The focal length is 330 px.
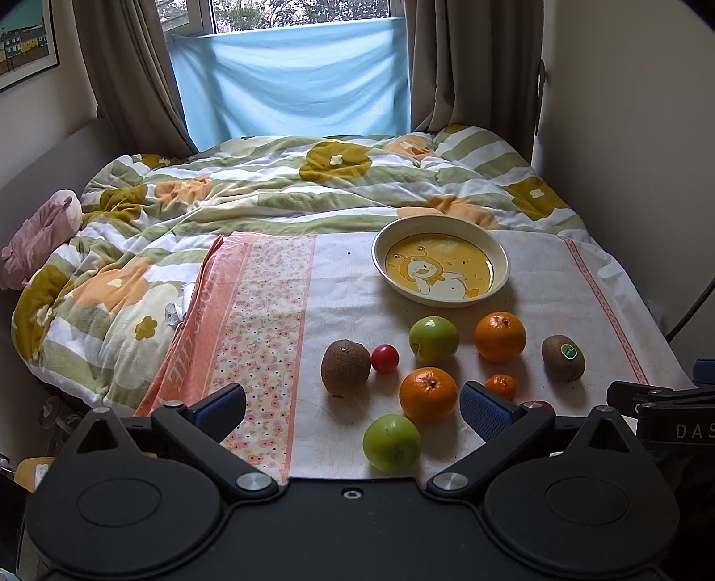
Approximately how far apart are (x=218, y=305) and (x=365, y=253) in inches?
9.37

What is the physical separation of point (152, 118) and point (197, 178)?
58.2 cm

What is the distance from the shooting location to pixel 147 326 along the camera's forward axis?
694 mm

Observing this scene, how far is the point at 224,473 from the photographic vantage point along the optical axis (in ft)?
0.204

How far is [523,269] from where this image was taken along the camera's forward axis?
47.9 cm

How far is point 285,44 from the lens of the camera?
1.191m

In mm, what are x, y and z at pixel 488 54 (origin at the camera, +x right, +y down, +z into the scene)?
(569, -1074, 1004)

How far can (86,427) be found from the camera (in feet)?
0.226

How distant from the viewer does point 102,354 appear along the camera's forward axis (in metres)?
0.656

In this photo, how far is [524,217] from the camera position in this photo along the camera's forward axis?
87.5 cm

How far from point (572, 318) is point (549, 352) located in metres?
0.114

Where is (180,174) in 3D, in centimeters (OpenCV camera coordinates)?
(-71.6, -56.5, 117.3)

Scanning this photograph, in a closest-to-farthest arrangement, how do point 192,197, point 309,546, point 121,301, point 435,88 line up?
point 309,546 → point 121,301 → point 192,197 → point 435,88

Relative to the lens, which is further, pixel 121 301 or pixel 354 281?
pixel 121 301

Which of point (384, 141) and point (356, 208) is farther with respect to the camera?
point (384, 141)

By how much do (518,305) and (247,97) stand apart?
5.307 ft

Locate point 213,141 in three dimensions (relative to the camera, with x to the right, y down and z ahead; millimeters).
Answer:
(-752, -912, 1519)

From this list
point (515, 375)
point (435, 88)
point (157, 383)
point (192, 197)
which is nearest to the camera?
point (157, 383)

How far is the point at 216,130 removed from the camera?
148.2 cm

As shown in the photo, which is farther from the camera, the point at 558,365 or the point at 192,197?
the point at 192,197

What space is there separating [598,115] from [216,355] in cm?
138.1

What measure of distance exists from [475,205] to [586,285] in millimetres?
529

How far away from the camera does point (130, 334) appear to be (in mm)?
678
